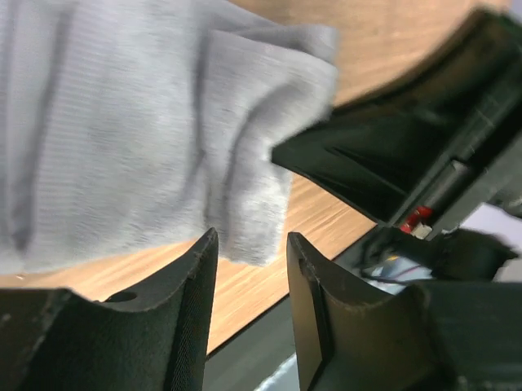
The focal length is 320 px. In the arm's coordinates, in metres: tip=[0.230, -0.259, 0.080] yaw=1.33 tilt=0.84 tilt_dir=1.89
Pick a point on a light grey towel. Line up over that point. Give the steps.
Light grey towel: at (145, 109)
Going straight down, the gripper lands at: (193, 200)
Offset right in the image ≈ -0.018 m
Offset up in the image ≈ 0.053 m
Image right, in the arm's axes = (cos(yaw), sin(yaw)) = (cos(1.33), sin(1.33)) = (0.238, 0.971)
Image up, in the arm's axes = (-sin(yaw), cos(yaw)) = (-0.971, 0.238)
Move = offset right × image right + offset up × image up = -0.018 × (0.238, 0.971) + 0.053 × (-0.971, 0.238) = (-0.056, -0.005) m
Goal = tip + move = (0.230, -0.259) + (-0.056, -0.005) = (0.174, -0.264) m
Distance to move = √((-0.056)² + (-0.005)²) = 0.056 m
Lined up before moving (within 0.02 m)? 0.056 ≥ 0.02, so no
